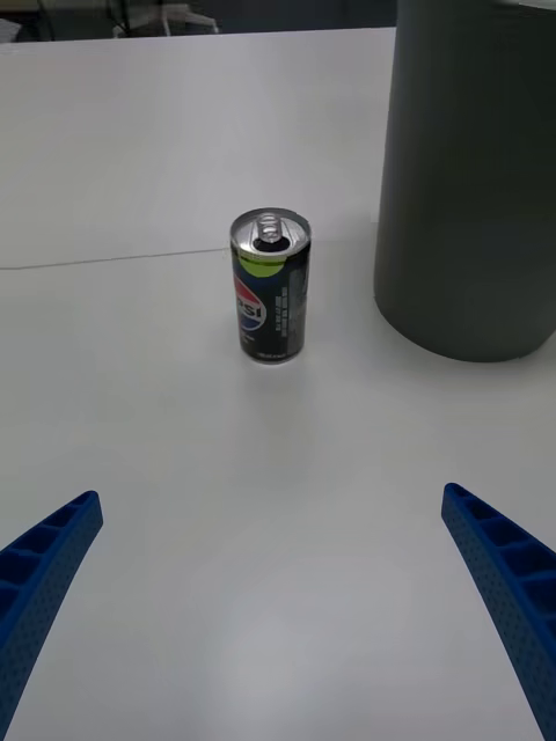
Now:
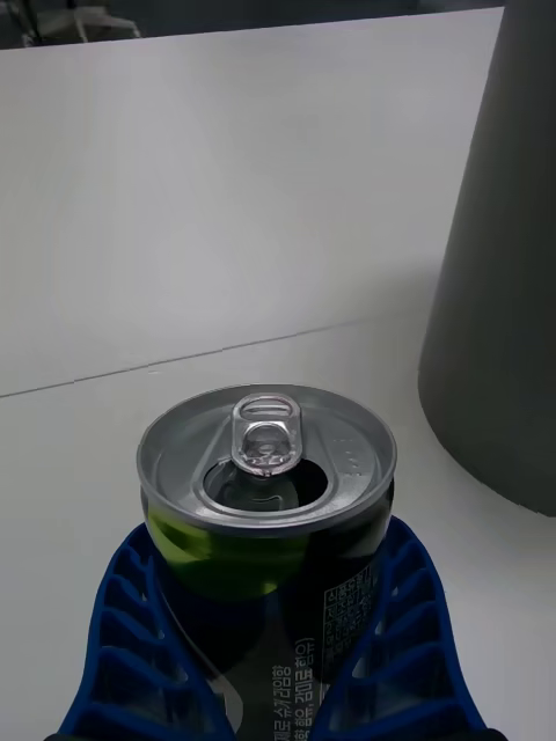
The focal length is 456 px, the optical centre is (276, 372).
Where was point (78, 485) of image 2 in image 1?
[140, 310]
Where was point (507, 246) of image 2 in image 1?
[398, 151]
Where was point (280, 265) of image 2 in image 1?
[298, 202]
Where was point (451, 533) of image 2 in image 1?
[375, 362]
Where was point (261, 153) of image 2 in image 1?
[301, 128]
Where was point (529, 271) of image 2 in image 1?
[408, 165]
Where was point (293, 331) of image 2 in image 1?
hidden
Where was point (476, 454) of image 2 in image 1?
[399, 313]
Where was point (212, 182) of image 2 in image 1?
[260, 145]
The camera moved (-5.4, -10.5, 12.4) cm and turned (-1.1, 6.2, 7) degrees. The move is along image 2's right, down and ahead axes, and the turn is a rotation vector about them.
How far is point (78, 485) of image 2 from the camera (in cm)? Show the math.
In image 1: (140, 310)
Lens distortion: small
With the camera's turn undone = (140, 310) rotated by (1.1, -6.2, -7) degrees = (76, 319)
Disparity in y = 319 - 485 = -166 px
Pixels from centre = 319 - 372 = -53 px
Depth = (focal length * move down - pixels from centre * move ahead) / disparity = (456 * (-10.5) - (-53) * 12.4) / (-166) = (-4788 - (-657.2)) / (-166) = -4130.8 / (-166) = 24.9 cm
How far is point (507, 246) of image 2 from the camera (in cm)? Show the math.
In image 1: (398, 151)
Lens distortion: small
With the camera's turn undone = (398, 151) rotated by (1.1, -6.2, -7) degrees = (320, 134)
Disparity in x = 320 - 507 = -187 px
Pixels from centre = 320 - 276 = 44 px
Depth = (focal length * move right - pixels from centre * move ahead) / disparity = (456 * (-5.4) - 44 * 12.4) / (-187) = (-2462.4 - 545.6) / (-187) = -3008 / (-187) = 16.1 cm
